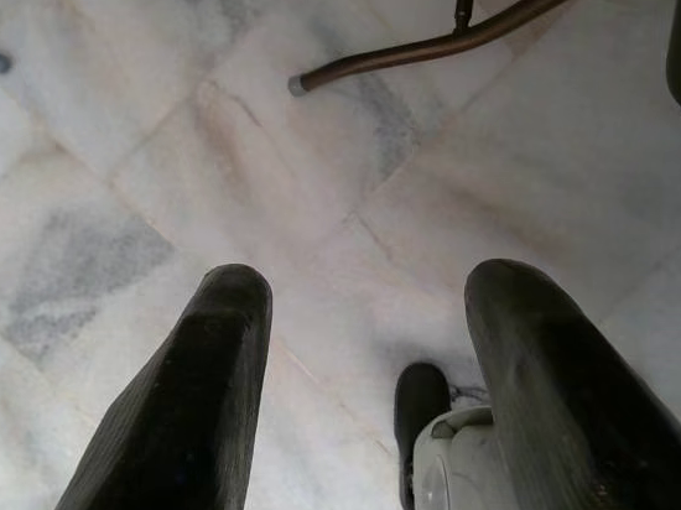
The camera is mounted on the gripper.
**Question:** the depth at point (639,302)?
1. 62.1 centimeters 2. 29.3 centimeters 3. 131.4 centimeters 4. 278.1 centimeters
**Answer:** 1.

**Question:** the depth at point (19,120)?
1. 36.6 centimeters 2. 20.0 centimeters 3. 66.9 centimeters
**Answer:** 3.

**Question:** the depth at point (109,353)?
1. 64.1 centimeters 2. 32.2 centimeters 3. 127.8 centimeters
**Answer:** 1.

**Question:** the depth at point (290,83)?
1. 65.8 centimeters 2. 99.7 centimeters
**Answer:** 1.

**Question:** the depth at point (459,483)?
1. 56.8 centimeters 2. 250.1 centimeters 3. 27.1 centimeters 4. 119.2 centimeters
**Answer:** 3.

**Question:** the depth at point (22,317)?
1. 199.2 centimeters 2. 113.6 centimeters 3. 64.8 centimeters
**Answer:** 3.

